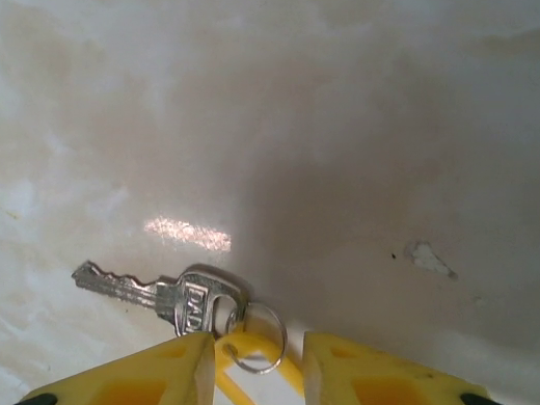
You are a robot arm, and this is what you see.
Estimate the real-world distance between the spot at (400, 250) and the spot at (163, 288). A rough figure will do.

6 cm

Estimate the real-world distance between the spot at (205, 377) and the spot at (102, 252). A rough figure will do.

5 cm

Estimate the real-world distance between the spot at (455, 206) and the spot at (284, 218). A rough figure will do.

4 cm

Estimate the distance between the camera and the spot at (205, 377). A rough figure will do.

8 cm

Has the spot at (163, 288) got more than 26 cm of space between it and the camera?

no

